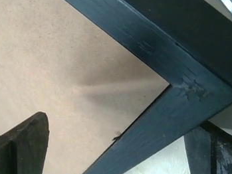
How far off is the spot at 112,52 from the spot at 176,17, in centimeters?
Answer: About 5.1 cm apart.
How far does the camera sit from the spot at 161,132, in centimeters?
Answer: It's about 13.5 cm away.
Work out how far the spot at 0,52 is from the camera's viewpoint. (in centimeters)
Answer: Looks like 21.9 cm.
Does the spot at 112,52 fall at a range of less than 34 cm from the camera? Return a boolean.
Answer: true
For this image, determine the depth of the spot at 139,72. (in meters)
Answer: That's 0.135 m.
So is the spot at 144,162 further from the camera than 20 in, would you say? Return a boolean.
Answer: false
